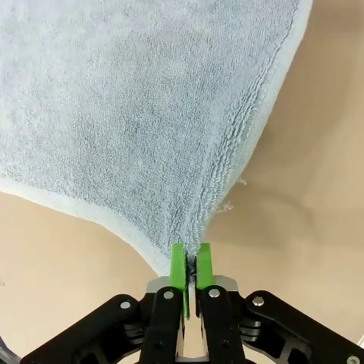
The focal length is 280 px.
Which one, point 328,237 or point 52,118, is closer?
point 328,237

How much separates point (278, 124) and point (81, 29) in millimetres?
178

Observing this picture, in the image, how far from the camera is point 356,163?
170mm

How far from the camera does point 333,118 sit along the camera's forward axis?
0.167 metres

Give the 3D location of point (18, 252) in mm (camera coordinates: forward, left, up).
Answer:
(310, 218, -92)

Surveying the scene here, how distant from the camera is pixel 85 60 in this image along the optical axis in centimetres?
20.5

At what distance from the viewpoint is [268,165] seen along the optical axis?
0.626 feet

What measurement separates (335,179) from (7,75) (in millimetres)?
322

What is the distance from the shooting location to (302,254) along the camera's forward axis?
202mm

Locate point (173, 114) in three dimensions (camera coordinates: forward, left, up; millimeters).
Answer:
(194, 6, 48)

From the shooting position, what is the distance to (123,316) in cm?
9.2

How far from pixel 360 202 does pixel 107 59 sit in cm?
22.5

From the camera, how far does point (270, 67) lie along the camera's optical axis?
0.157 m

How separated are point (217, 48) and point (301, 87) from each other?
6.3 centimetres

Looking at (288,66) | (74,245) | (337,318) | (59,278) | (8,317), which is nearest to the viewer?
(288,66)

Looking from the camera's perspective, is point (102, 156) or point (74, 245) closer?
point (102, 156)

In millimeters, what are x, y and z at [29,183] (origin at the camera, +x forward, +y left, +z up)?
(262, 163, -1)

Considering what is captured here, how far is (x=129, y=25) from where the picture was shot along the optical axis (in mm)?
187

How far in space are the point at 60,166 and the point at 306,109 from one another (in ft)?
0.707

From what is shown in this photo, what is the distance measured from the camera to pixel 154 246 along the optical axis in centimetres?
23.0

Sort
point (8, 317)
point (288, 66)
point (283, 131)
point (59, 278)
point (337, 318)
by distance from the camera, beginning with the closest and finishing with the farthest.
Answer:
point (288, 66) < point (283, 131) < point (337, 318) < point (59, 278) < point (8, 317)

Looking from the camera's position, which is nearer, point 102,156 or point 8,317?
point 102,156

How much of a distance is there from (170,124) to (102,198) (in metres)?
0.096
